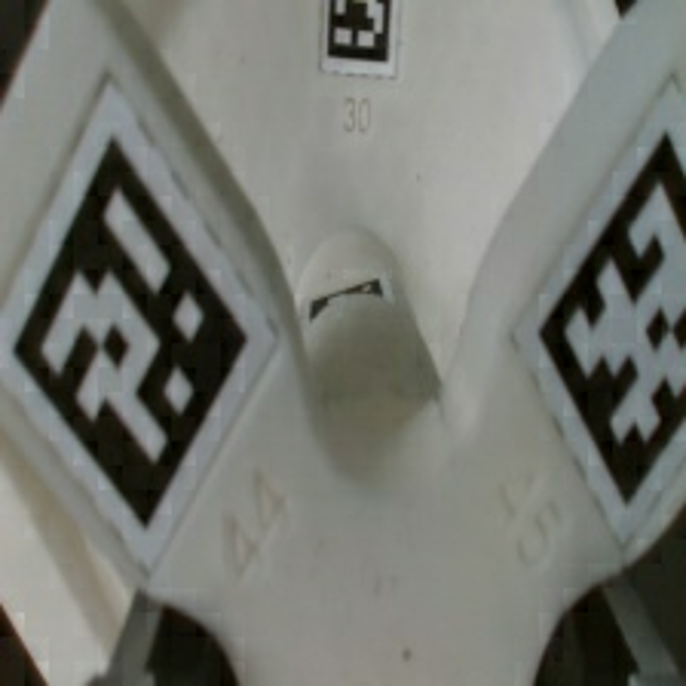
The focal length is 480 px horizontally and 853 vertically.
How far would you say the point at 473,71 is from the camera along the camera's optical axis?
161 mm

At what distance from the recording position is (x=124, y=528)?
0.06 metres

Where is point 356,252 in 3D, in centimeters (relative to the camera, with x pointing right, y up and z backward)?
(0.3, 1.6, -15.9)

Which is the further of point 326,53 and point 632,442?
point 326,53

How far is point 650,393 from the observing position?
6.3 centimetres

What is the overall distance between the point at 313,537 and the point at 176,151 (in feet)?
0.10

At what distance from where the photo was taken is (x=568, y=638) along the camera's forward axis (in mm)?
70

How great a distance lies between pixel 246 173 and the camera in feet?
0.53

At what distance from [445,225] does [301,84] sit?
5.5cm

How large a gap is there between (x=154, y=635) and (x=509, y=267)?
0.05 m

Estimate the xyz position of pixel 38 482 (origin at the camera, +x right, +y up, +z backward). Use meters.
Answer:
(-0.104, -0.027, -0.163)

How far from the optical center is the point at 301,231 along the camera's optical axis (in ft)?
0.54

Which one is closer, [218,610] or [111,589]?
[218,610]

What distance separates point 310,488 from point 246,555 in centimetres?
1.0

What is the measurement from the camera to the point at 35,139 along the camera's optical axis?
5.2 centimetres

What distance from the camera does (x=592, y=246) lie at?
0.06 metres

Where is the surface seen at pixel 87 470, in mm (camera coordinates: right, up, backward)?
(-32, -9, -60)

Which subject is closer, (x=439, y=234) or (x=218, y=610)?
(x=218, y=610)

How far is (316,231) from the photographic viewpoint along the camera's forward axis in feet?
0.54

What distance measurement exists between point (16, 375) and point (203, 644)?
30 mm
